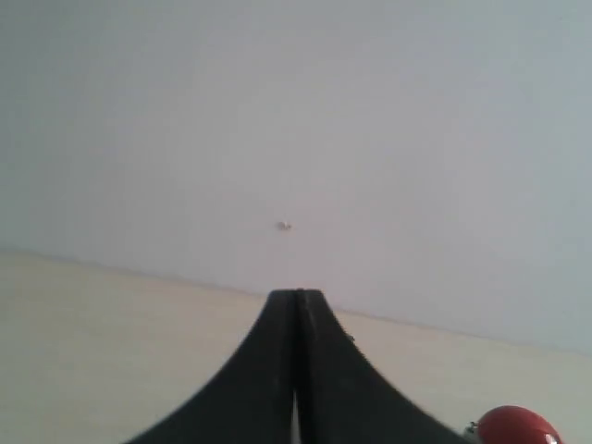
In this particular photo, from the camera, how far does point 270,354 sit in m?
0.083

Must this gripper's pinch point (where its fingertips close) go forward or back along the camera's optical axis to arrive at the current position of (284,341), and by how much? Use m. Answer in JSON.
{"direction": "back", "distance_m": 0.031}

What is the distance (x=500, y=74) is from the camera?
0.644 meters

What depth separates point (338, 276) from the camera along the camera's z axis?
2.393 ft

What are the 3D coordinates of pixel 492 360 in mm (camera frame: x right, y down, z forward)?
(331, 265, 767)

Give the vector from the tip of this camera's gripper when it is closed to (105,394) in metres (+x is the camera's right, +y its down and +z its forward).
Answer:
(-0.195, 0.166, 0.353)

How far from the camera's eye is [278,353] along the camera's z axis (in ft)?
0.275

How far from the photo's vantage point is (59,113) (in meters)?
0.575

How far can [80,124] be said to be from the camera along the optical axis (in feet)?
1.915

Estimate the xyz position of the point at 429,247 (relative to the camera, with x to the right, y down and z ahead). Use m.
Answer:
(0.218, 0.074, 0.733)

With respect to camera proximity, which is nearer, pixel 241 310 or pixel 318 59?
pixel 318 59

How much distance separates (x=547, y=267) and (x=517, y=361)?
16.8 centimetres

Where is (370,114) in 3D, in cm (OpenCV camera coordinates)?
(10.6, -12.2, 63.5)

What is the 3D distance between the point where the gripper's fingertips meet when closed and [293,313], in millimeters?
21

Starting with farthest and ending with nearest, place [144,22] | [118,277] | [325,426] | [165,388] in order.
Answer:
[118,277] > [144,22] > [165,388] > [325,426]

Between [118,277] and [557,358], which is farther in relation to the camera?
[557,358]

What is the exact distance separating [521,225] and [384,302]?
0.254m

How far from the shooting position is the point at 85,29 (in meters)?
0.541

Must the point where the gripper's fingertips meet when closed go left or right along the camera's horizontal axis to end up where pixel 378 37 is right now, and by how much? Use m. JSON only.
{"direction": "right", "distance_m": 0.110}

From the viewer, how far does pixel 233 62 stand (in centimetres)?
58.1

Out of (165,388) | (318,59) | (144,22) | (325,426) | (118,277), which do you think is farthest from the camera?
(118,277)

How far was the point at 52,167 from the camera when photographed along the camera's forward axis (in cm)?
60.0

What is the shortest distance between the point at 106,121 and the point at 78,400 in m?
0.328

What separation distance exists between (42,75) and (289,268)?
423 mm

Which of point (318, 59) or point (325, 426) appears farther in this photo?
point (318, 59)

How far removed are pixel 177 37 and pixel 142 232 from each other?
0.893 ft

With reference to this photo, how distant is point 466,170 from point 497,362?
33.1 centimetres
